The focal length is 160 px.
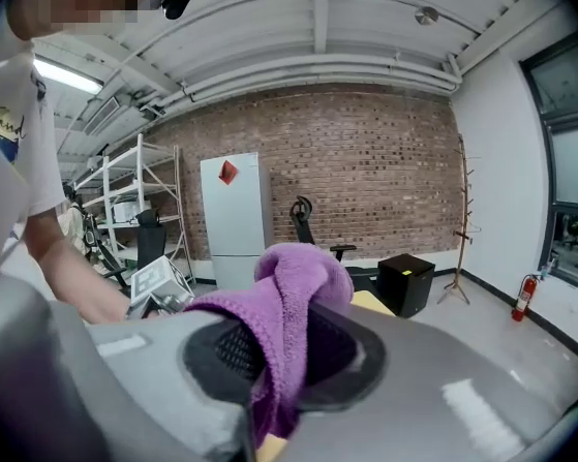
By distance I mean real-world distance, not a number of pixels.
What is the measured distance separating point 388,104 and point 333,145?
863 millimetres

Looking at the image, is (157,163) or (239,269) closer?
(239,269)

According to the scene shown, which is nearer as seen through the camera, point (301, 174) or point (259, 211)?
point (259, 211)

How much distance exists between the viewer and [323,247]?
5.759ft

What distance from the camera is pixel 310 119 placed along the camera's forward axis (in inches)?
57.73

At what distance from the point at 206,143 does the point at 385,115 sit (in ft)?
7.044

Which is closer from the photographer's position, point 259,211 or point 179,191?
point 259,211

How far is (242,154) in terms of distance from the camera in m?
1.068

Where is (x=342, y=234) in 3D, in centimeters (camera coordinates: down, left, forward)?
(3.8, -59.8, 169.6)

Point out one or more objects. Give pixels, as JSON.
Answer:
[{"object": "cloth", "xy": [290, 300]}]

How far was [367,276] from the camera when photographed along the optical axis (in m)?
0.823

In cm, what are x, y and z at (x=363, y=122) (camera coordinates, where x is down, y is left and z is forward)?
(-117.4, -81.8, 139.4)

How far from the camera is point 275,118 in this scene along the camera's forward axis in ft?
4.930

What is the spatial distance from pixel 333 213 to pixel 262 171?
88.4cm

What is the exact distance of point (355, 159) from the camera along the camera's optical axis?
4.935ft

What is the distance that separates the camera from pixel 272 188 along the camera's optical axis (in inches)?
66.21

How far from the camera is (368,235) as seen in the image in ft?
5.443

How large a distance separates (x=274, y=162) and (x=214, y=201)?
2.674 feet
